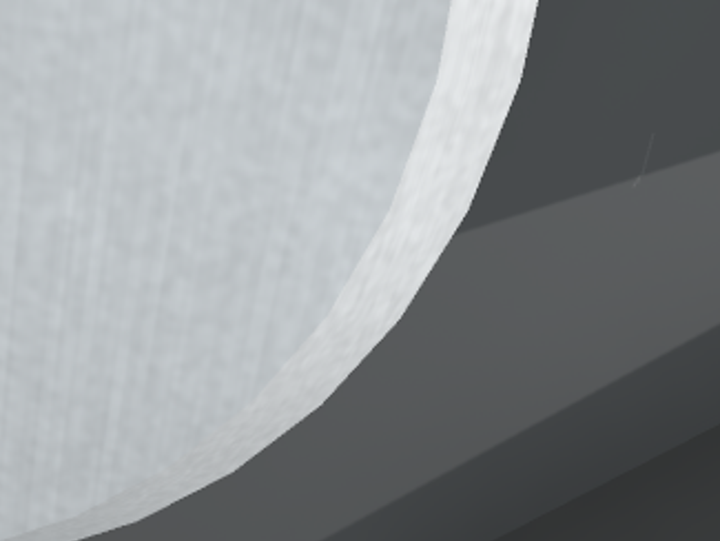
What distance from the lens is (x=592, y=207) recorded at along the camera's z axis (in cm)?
15.7

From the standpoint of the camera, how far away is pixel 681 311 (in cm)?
16.5

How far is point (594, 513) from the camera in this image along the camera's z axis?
0.17 metres

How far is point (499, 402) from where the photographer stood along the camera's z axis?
0.17 metres

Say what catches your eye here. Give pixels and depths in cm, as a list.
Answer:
- can [60,123]: 3.9 cm

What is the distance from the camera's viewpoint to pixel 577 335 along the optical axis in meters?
0.17

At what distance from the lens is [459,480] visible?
0.18 metres

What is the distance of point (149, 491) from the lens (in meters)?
0.05

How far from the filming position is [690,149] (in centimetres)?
15.3
